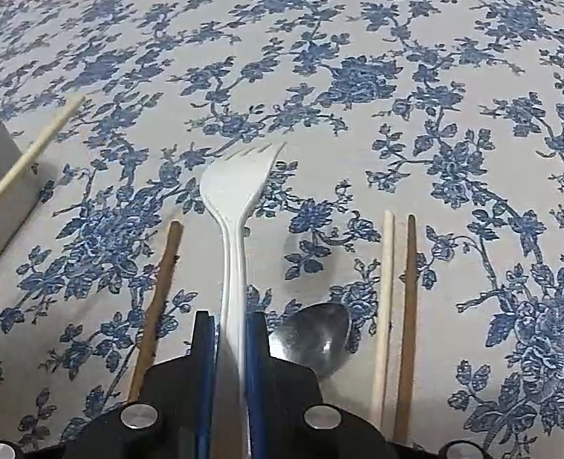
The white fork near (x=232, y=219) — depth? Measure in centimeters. 12.9 cm
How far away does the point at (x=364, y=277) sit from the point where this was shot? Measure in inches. 8.0 in
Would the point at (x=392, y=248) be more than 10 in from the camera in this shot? No
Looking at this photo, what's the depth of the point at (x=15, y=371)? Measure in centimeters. 18.8 cm
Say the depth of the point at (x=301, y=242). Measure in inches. 8.7 in
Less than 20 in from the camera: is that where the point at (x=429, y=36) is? Yes
